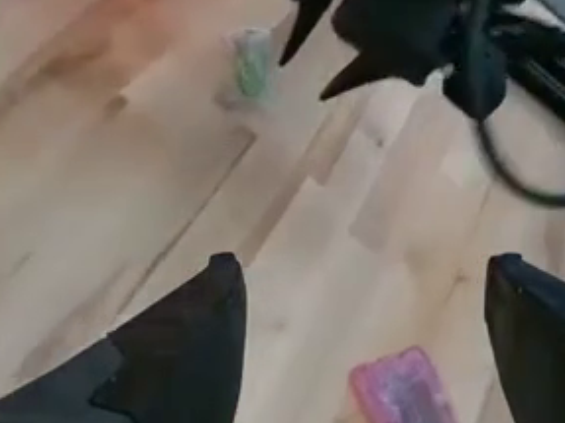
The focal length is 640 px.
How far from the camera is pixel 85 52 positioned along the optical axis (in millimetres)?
412

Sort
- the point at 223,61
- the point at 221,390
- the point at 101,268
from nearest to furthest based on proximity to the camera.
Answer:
the point at 221,390, the point at 101,268, the point at 223,61

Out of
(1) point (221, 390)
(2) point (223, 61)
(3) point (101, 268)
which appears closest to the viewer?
(1) point (221, 390)

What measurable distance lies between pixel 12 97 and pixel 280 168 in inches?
6.82

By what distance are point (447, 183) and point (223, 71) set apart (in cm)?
20.2

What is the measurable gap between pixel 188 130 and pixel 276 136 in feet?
0.220

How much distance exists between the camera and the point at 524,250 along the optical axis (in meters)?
0.520

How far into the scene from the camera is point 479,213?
20.29 inches

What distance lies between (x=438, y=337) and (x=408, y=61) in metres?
0.204

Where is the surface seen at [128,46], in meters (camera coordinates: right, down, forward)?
(-0.104, -0.112, 0.430)

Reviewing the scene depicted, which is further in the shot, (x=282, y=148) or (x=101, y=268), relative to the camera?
(x=282, y=148)

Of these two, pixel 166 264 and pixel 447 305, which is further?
pixel 447 305

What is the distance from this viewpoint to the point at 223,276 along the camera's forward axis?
100 millimetres

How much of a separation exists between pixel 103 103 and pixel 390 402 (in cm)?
25.5

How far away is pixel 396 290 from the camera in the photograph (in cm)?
43.7

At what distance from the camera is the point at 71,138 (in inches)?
14.90

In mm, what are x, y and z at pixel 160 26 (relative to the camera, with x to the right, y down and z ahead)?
(-87, -133, 453)

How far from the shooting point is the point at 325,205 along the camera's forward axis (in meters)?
0.444

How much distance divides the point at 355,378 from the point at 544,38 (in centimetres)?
41.6

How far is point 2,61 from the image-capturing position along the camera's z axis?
1.252 ft

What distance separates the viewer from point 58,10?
0.418 m

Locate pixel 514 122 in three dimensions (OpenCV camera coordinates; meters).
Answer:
(0.226, -0.086, 0.607)

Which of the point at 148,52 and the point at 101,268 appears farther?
the point at 148,52
